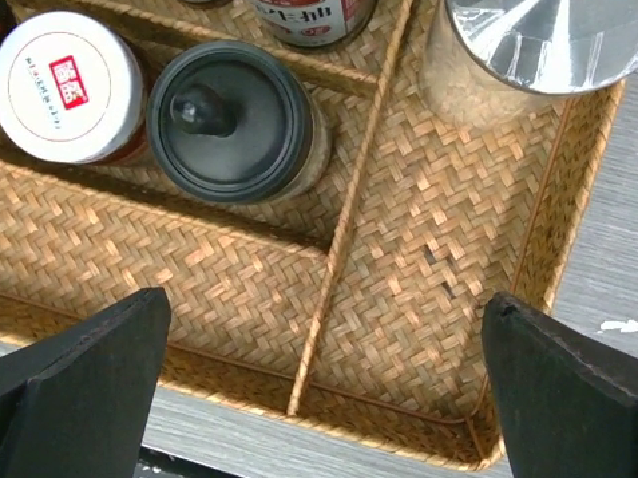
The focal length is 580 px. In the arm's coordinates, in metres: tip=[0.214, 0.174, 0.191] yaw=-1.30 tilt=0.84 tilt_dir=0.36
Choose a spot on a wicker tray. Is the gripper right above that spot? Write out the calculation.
Wicker tray: pixel (328, 285)
Going straight down, the gripper lands at: (353, 254)
Offset right in the image ≈ -0.009 m
Offset up in the image ≈ -0.011 m
Image right, in the arm's axes = (cos(yaw), sin(yaw)) = (cos(-1.30), sin(-1.30)) = (0.267, -0.964)
Image up, in the arm's axes = (-sin(yaw), cos(yaw)) = (0.964, 0.267)
Move = offset right * image right + offset up * image up = -0.009 * (0.267, -0.964) + (-0.011) * (0.964, 0.267) = (-0.013, 0.006) m
New position = tip + move = (0.214, 0.174) + (-0.013, 0.006) = (0.201, 0.180) m
Length of the move = sqrt((-0.013)^2 + 0.006^2) = 0.014 m
Lined up (within 0.02 m)? 0.014 < 0.02, so yes
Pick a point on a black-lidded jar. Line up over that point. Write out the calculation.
Black-lidded jar: pixel (226, 166)
Going straight down, the gripper lands at: (353, 254)
Offset right in the image ≈ -0.043 m
Offset up in the image ≈ 0.040 m
Image right, in the arm's axes = (cos(yaw), sin(yaw)) = (cos(-1.30), sin(-1.30)) = (0.267, -0.964)
Image up, in the arm's axes = (-sin(yaw), cos(yaw)) = (0.964, 0.267)
Move = offset right * image right + offset up * image up = -0.043 * (0.267, -0.964) + 0.040 * (0.964, 0.267) = (0.027, 0.052) m
New position = tip + move = (0.214, 0.174) + (0.027, 0.052) = (0.241, 0.226) m
Length of the move = sqrt(0.027^2 + 0.052^2) = 0.059 m
Lined up before the move (within 0.02 m)? 0.059 >= 0.02, so no
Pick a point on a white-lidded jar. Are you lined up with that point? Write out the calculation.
White-lidded jar: pixel (68, 78)
Going straight down, the gripper lands at: (353, 254)
Offset right in the image ≈ -0.111 m
Offset up in the image ≈ 0.078 m
Image right, in the arm's axes = (cos(yaw), sin(yaw)) = (cos(-1.30), sin(-1.30)) = (0.267, -0.964)
Image up, in the arm's axes = (-sin(yaw), cos(yaw)) = (0.964, 0.267)
Move = offset right * image right + offset up * image up = -0.111 * (0.267, -0.964) + 0.078 * (0.964, 0.267) = (0.046, 0.128) m
New position = tip + move = (0.214, 0.174) + (0.046, 0.128) = (0.260, 0.302) m
Length of the move = sqrt(0.046^2 + 0.128^2) = 0.136 m
Lined up (within 0.02 m)? 0.136 >= 0.02, so no
